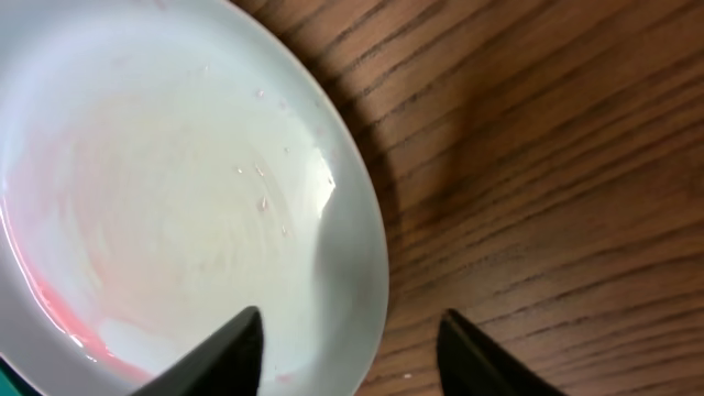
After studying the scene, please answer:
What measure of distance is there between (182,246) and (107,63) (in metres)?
0.071

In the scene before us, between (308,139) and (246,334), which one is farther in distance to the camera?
(308,139)

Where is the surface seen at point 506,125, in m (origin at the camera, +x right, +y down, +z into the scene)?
(0.049, -0.022, 0.110)

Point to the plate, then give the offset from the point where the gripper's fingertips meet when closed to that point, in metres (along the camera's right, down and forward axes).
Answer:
[165, 188], offset (-0.069, -0.038, 0.040)

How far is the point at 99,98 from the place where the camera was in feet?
0.424

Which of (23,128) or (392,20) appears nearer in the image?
(392,20)

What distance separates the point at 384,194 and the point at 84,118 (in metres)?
0.116

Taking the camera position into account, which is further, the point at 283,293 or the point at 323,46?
the point at 283,293

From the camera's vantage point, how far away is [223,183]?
0.423 feet

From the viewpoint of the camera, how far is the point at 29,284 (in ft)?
0.534

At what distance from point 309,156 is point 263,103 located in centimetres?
2.3

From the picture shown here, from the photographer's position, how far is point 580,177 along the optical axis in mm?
110

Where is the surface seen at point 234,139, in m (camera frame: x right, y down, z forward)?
(-0.039, -0.020, 0.123)

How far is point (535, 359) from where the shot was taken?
0.427 feet

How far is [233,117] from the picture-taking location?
0.398 feet

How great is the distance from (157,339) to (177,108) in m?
0.104

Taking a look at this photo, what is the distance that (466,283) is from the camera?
12.8 cm

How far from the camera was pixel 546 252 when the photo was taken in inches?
4.68
